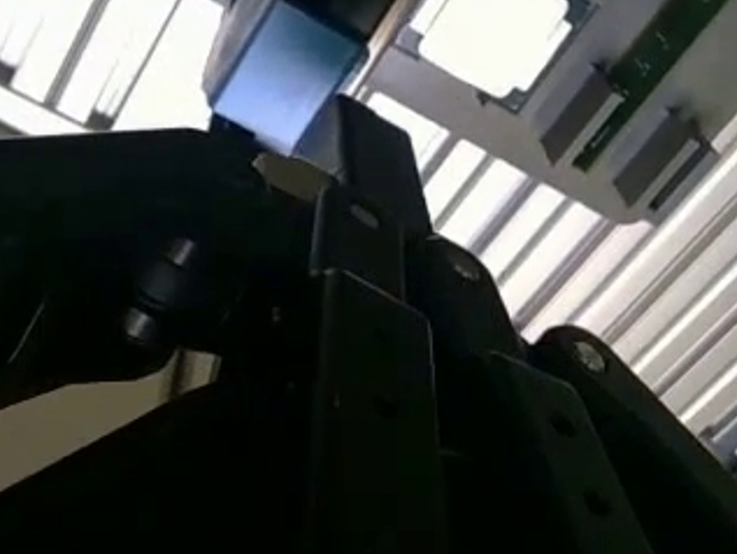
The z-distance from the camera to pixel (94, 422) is 449 millimetres.
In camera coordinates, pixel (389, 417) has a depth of 84 millimetres.
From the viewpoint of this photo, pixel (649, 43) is 317 millimetres away.
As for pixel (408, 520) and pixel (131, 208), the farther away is pixel (131, 208).
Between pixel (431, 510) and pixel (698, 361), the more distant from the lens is pixel (698, 361).
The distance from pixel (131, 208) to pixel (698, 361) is 377 millimetres.
